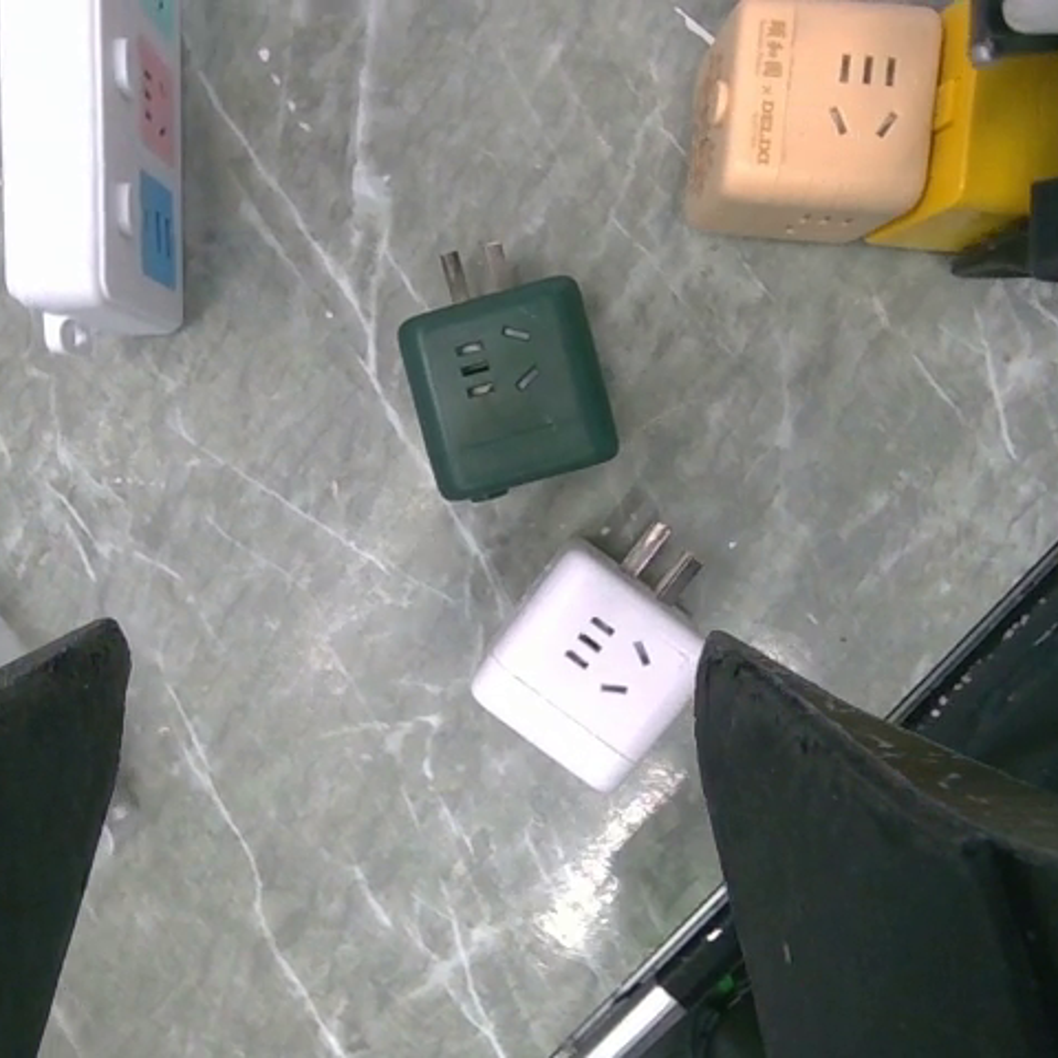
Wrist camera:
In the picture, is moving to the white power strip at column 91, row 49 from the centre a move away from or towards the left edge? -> towards
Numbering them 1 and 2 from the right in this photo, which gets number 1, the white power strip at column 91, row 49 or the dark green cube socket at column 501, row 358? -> the dark green cube socket
